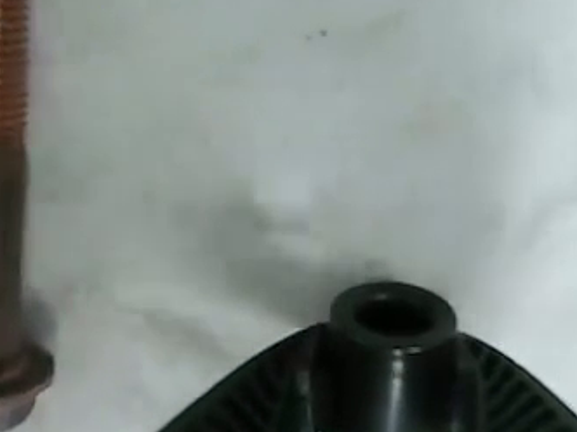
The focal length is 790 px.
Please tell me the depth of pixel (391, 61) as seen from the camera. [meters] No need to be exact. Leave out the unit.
0.12
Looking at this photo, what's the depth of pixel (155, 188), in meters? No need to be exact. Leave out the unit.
0.13
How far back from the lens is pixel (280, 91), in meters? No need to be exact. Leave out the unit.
0.12
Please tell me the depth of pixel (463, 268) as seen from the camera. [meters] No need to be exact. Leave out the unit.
0.13
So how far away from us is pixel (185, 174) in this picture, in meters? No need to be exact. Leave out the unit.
0.13
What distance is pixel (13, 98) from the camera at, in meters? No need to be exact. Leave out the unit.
0.12
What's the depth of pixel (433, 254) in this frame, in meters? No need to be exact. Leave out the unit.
0.13
